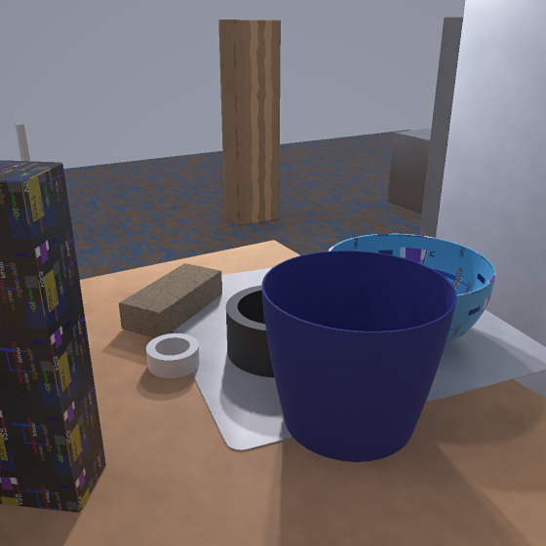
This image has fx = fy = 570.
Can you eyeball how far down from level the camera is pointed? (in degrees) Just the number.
24
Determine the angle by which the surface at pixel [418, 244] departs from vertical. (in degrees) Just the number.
2
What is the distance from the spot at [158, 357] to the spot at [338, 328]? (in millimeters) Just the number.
162
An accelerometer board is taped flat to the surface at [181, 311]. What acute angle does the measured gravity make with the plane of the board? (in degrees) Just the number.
0
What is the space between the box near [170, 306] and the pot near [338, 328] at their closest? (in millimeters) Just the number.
150
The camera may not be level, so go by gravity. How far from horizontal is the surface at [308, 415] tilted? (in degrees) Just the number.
80
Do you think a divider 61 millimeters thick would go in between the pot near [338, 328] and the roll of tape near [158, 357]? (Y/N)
Y
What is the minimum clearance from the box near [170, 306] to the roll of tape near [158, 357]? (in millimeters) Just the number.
23
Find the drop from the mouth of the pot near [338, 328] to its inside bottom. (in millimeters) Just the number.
116
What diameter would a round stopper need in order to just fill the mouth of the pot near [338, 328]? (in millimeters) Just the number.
136
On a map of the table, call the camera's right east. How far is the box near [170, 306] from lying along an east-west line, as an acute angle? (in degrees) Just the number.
64
